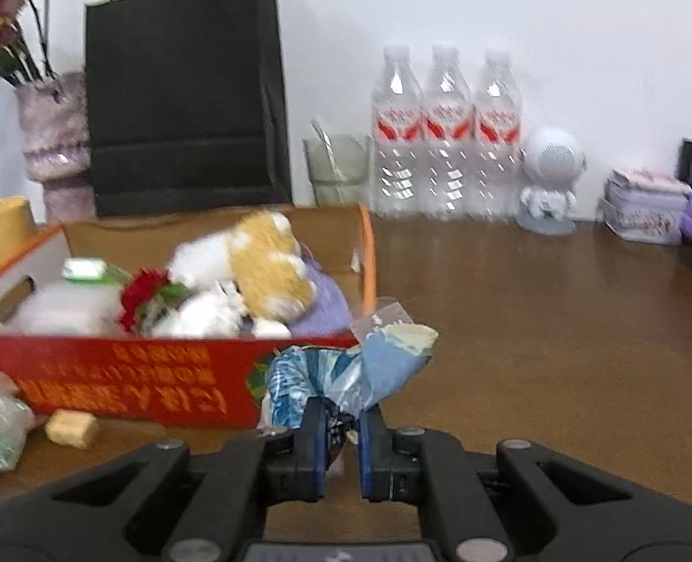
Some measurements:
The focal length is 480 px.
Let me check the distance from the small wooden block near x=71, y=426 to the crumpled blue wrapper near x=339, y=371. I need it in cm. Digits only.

22.9

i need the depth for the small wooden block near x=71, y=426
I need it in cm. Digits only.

26.4

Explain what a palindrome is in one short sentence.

A palindrome is a word or phrase that reads the same forwards and backwards, such as "level".

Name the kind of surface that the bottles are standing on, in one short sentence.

They are standing on a brown tabletop.

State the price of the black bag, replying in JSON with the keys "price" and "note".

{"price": null, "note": "The photo doesn't show what the bag cost, so I can't tell."}

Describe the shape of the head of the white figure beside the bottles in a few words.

Round, like a ball

